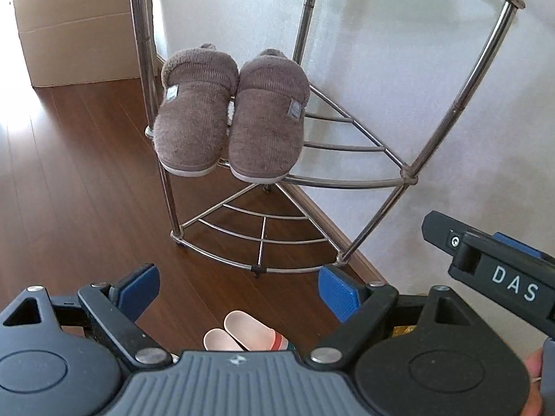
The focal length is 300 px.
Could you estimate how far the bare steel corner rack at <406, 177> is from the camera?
49.2 centimeters

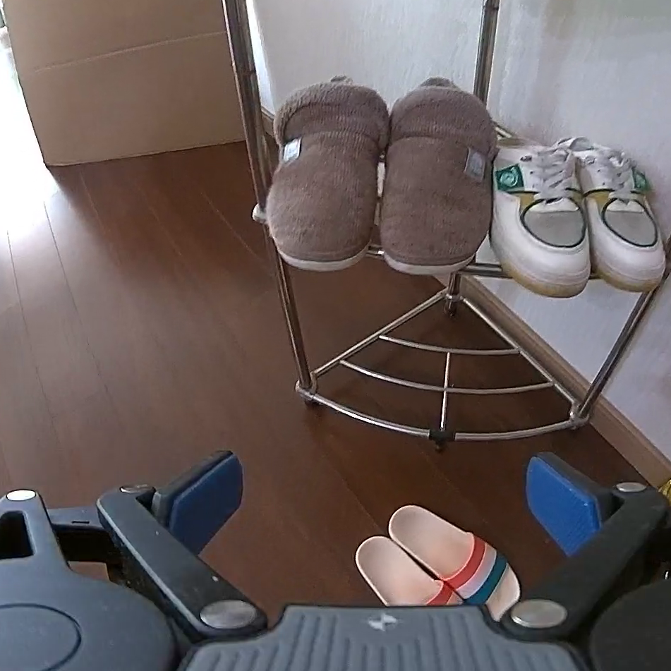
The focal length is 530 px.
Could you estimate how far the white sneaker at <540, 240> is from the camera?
48.3 centimeters

